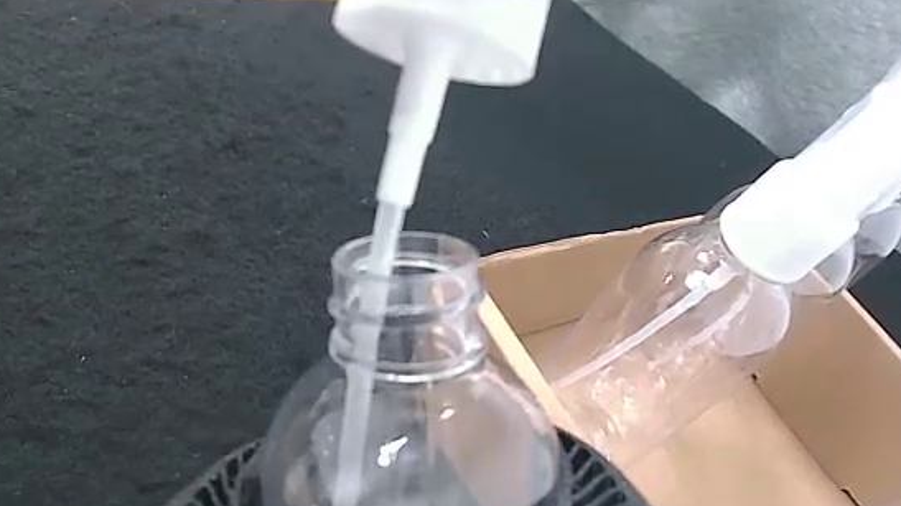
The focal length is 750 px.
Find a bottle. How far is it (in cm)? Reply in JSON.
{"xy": [455, 485], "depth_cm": 10.6}
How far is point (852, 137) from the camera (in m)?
0.149
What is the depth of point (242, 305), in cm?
24.2
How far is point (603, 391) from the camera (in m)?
0.209
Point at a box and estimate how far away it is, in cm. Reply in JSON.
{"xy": [821, 434], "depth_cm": 27.1}
